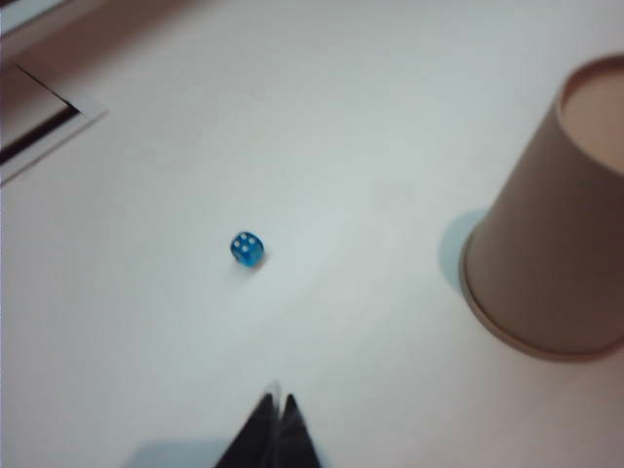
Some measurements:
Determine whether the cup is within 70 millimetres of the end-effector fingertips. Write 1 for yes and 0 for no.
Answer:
0
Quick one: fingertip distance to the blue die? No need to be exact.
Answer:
115 millimetres.
